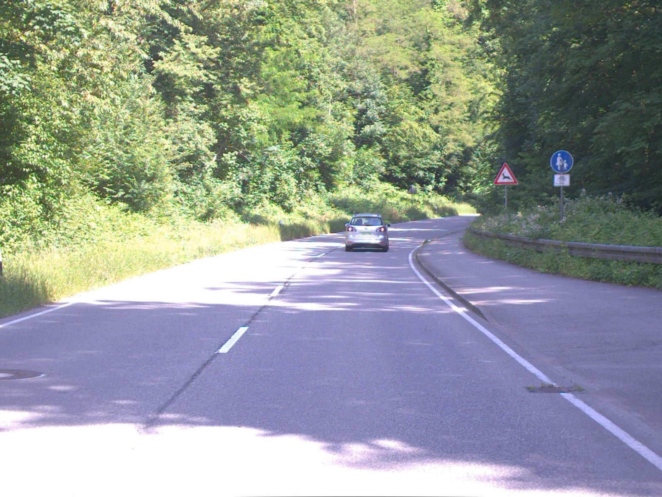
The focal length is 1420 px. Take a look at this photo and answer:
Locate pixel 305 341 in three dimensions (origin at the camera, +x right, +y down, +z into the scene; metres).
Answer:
(-0.33, 1.20, 18.46)

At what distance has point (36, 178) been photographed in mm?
33057

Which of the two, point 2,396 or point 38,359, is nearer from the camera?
point 2,396

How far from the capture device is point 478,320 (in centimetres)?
2246

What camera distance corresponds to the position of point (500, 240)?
152 feet

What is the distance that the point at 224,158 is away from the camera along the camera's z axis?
6662 cm

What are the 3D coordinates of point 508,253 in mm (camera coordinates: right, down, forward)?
(5444, 153, 43365)

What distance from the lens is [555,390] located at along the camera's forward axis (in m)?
13.3

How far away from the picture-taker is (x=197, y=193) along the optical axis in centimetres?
6499

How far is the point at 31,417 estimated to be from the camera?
11189mm

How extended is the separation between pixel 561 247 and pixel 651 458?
959 inches

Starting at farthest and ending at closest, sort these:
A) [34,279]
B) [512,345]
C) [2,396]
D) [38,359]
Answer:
[34,279] → [512,345] → [38,359] → [2,396]

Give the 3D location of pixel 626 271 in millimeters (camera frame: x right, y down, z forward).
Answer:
(6008, 465, 28736)

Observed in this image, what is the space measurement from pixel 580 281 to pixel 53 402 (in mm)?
20265

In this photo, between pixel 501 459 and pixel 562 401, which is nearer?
pixel 501 459

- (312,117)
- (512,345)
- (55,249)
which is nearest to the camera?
(512,345)

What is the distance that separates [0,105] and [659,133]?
780 inches

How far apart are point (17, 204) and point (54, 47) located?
4831mm

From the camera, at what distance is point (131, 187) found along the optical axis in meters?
54.7

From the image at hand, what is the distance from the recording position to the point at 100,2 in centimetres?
3485

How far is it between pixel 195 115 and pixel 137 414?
174 ft

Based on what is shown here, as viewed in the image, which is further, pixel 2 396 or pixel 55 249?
pixel 55 249

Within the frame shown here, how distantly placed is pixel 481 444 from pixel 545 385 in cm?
400
